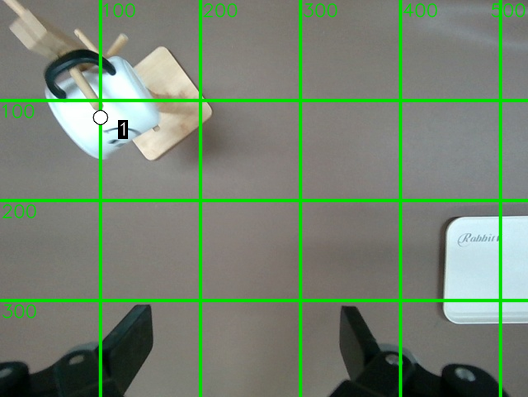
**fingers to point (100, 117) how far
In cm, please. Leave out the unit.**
27.4

